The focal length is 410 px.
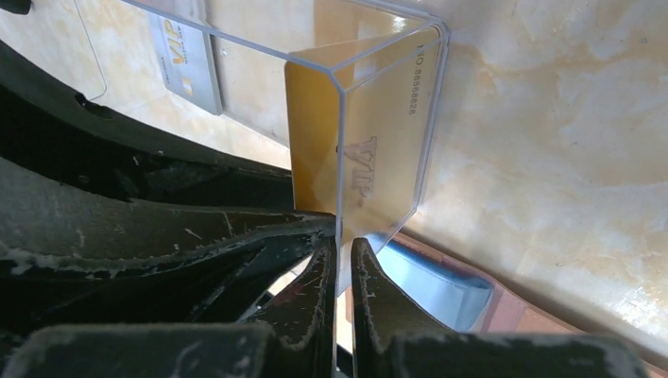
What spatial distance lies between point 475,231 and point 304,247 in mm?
83

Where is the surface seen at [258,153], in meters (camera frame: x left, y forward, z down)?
(0.047, 0.262, -0.022)

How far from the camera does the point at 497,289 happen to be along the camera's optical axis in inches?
7.13

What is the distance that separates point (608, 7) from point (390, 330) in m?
0.105

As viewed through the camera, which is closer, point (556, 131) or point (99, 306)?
point (99, 306)

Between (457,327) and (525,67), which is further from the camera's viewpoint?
(457,327)

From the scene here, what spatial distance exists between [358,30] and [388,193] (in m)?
0.066

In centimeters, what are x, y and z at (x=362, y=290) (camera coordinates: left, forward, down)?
(-0.7, 9.4, 2.3)

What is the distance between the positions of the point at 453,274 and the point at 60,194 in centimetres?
16.2

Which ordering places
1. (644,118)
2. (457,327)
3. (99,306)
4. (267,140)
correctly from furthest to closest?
(267,140) > (457,327) > (644,118) > (99,306)

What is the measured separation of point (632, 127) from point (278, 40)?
0.151 metres

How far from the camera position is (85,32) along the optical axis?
1.109 feet

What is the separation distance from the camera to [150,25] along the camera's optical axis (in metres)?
0.267

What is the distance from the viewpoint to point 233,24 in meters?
0.212

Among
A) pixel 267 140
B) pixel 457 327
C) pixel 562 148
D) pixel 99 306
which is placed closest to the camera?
pixel 99 306

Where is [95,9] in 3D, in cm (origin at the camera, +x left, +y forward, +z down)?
(17.3, 30.6, -13.1)

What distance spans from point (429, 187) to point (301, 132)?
0.082 metres

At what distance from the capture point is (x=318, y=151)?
0.125 meters

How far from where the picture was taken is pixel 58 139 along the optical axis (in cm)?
9.0

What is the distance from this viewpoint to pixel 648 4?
0.101 metres

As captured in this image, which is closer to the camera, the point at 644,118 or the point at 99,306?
the point at 99,306

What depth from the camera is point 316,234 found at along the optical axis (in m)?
0.137

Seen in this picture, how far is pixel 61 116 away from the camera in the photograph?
0.090 metres
